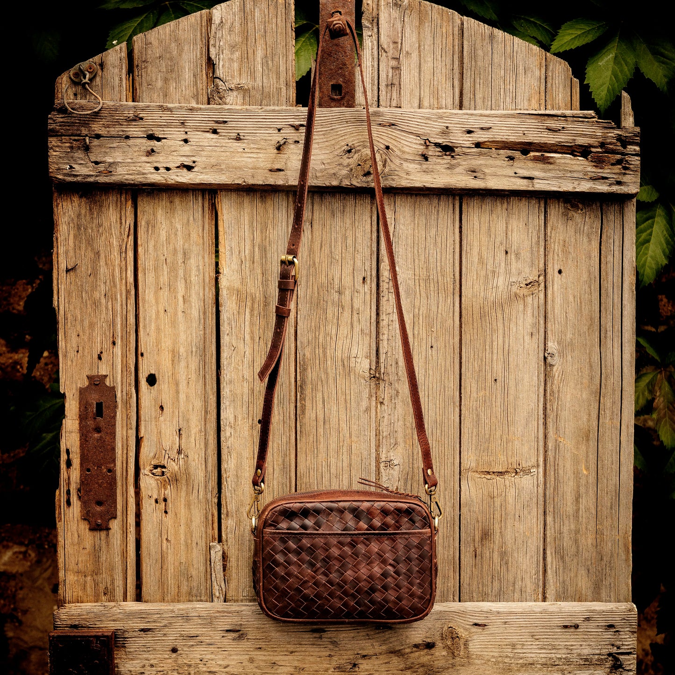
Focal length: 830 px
(1) What's the biggest dimension of the brown leather crossbody bag in mm? Use a full sentence.
Solution: At full length, the brown leather crossbody bag measures close to 679 millimeters.
(2) What's the biggest dimension of the rusty metal lock plate at (97, 452) in mm? Use a full sentence.
Solution: At full length, the rusty metal lock plate at (97, 452) measures close to 182 millimeters.
(3) What's the biggest dimension of the brass swivel clip at (255, 507) in mm? Use a full sentence.
Solution: At full length, the brass swivel clip at (255, 507) measures close to 60 millimeters.
(4) What's the biggest dimension of the horizontal wooden beam at (345, 147) in mm? Use a full sentence.
Solution: At full length, the horizontal wooden beam at (345, 147) measures close to 686 millimeters.
(5) How far away from the viewer does the brown leather crossbody bag sit in mm? Use a full sentence.
Solution: Measured from the camera, the brown leather crossbody bag is 925 millimeters away.
(6) Would you say the rusty metal lock plate at (97, 452) is wider than 20 millimeters? Answer yes or no.
Solution: Yes
(7) With the gripper opened to 60 millimeters, will the vertical wooden plank at (178, 340) fit between the fingers? Answer yes or no.
Solution: No
